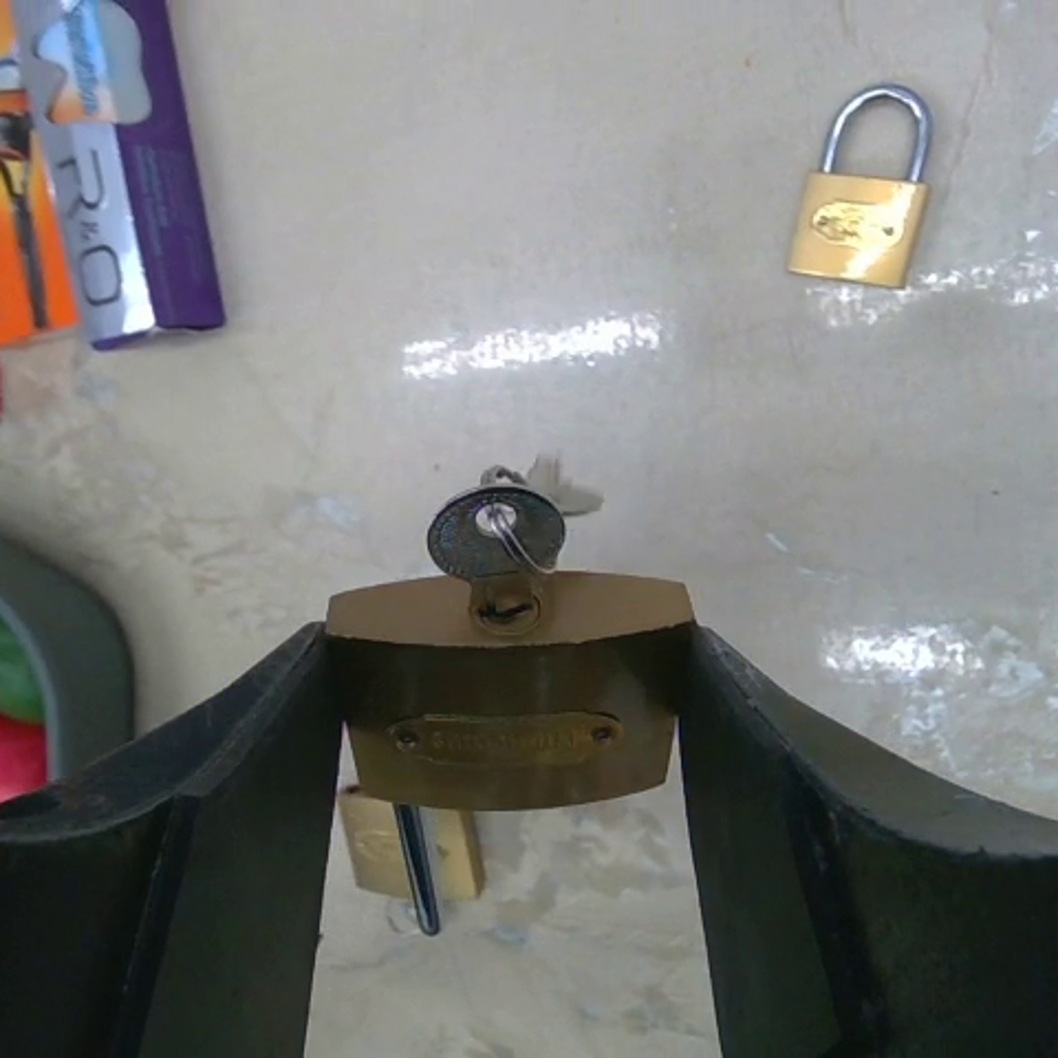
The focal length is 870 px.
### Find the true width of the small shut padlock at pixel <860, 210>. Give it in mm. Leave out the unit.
34

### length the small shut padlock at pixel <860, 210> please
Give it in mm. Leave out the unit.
59

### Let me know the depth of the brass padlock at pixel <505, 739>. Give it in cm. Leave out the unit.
14.1

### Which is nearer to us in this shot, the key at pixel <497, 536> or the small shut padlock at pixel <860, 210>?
key

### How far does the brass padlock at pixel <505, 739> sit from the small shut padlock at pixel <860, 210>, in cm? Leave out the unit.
21.1

